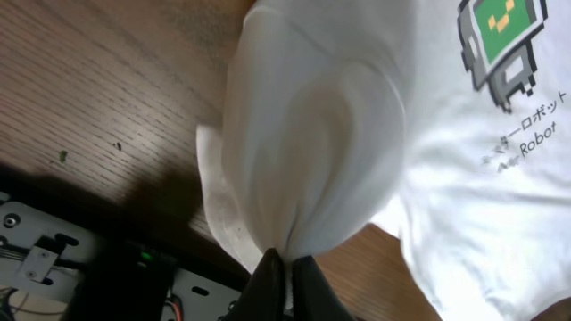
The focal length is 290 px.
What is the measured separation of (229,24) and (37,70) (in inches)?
5.31

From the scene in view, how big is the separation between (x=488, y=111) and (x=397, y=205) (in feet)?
0.432

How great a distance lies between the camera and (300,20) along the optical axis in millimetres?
222

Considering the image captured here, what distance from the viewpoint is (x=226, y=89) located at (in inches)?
8.98

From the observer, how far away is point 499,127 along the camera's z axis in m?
0.300

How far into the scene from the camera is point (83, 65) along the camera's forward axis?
20.1 centimetres

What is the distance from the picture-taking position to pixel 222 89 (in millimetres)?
227

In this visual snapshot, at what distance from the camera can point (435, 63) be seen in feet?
0.852

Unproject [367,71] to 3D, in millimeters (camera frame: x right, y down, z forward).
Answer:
(69, -77, 247)

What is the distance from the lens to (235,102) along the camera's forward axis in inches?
9.07

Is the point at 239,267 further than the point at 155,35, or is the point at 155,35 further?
the point at 239,267

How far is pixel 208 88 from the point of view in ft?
0.737

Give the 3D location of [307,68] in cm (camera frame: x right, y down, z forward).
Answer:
(1.7, -7.6, 23.6)

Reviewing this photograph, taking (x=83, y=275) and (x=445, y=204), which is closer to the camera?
(x=83, y=275)

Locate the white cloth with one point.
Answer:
[312, 152]

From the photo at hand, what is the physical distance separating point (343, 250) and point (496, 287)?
0.818 ft

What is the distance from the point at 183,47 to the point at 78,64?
7.2cm
